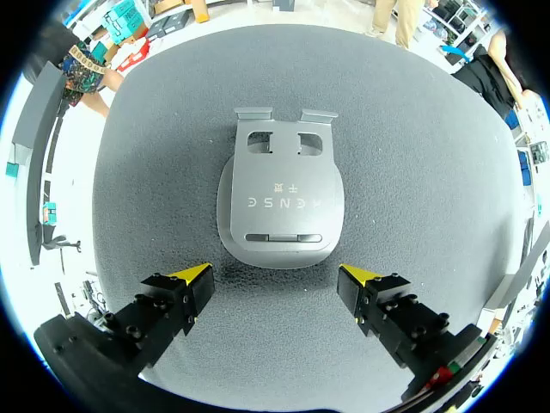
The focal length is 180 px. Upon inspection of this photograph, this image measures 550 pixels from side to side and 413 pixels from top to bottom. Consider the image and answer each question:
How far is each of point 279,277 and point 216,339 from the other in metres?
0.077

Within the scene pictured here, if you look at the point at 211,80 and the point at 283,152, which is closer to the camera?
the point at 283,152

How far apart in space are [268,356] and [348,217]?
128 millimetres

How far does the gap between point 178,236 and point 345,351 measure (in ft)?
0.546

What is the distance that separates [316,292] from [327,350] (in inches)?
2.48

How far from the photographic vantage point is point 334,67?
0.422 ft

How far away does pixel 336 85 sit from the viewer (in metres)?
0.127

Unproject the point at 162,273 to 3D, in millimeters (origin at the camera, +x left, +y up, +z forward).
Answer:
(86, -54, 111)

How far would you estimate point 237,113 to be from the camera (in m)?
0.089

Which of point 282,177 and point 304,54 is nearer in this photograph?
point 282,177

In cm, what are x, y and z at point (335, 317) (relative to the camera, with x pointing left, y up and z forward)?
(-4.5, -8.7, 11.2)

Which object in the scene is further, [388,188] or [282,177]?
[388,188]

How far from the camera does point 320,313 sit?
11.2cm

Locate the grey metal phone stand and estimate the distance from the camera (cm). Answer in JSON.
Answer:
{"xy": [277, 202], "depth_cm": 9.8}

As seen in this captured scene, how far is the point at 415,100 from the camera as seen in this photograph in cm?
13.0

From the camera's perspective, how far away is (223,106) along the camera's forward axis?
122 millimetres

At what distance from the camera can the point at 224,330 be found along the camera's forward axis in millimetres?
109

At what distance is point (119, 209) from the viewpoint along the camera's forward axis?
0.113m
